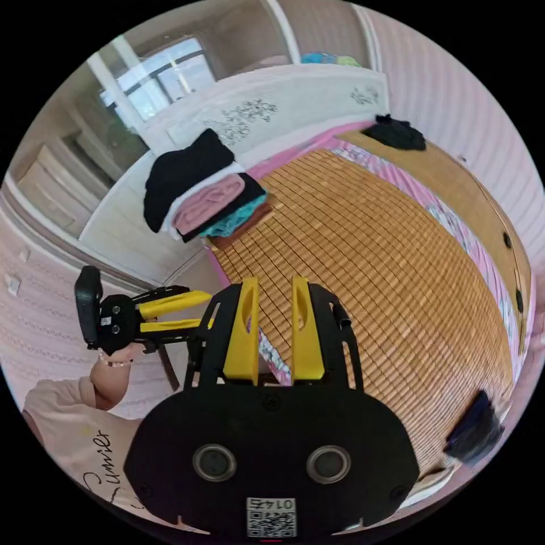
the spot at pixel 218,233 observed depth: 519 millimetres
